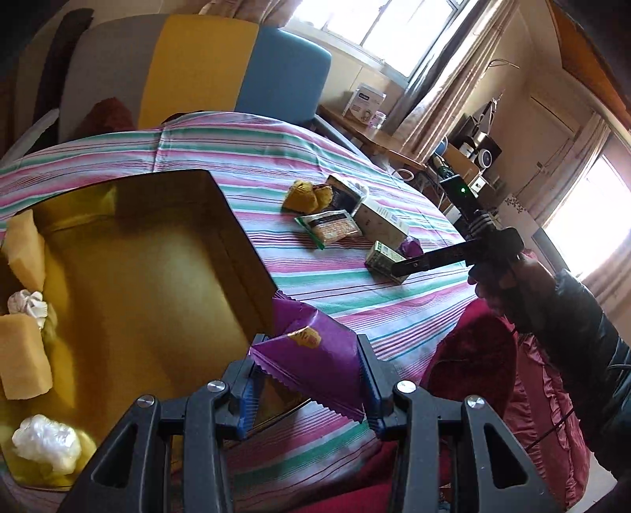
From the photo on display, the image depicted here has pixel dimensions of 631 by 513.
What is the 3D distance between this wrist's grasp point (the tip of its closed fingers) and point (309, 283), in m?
0.165

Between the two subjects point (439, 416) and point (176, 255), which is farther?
point (176, 255)

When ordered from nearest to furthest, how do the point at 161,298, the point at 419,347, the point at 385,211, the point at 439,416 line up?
the point at 439,416
the point at 161,298
the point at 419,347
the point at 385,211

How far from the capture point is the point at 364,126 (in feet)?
3.829

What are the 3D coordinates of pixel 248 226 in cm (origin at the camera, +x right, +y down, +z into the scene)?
(-8.2, -6.5, 31.1)

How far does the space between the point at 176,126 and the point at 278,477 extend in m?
0.577

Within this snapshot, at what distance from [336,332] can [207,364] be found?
137 mm

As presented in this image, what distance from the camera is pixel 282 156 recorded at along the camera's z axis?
18.50 inches

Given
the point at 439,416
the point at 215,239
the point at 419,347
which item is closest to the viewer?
the point at 439,416

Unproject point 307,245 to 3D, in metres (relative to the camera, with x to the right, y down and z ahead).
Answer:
(-0.004, -0.042, 0.340)

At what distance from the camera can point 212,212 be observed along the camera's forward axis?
264 mm

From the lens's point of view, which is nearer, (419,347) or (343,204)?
(419,347)

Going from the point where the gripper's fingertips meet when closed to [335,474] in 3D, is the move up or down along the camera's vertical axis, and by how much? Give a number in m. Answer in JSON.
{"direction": "down", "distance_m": 0.141}

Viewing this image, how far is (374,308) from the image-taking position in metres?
0.314

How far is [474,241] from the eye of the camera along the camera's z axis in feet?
0.802

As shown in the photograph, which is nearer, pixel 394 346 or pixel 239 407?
pixel 239 407

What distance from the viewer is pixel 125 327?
167 millimetres

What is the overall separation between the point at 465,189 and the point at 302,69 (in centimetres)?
94.0

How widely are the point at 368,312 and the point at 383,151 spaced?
0.979 meters

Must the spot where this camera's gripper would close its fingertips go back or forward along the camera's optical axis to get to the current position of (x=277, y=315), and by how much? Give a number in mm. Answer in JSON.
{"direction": "back", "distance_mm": 20}

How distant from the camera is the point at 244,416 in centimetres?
6.9

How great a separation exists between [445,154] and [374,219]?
2118 mm

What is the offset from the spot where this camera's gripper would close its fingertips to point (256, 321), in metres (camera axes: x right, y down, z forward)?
(-0.052, 0.009, 0.097)

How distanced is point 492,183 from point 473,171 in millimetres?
727

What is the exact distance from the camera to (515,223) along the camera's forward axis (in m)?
2.011

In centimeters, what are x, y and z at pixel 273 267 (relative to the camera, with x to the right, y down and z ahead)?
(-4.3, -0.9, 28.3)

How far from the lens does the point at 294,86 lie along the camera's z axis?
2.627ft
